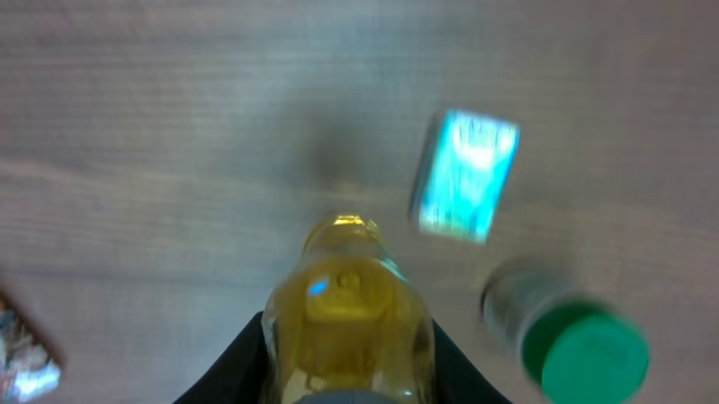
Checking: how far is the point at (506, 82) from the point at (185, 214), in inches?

roughly 10 inches

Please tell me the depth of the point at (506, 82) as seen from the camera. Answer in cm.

Maybe 25 centimeters.

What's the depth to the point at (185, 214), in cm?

Its depth is about 25 centimeters.

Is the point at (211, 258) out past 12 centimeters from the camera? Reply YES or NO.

YES

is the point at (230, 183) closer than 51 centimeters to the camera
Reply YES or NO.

YES

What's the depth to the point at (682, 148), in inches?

Around 11 inches.

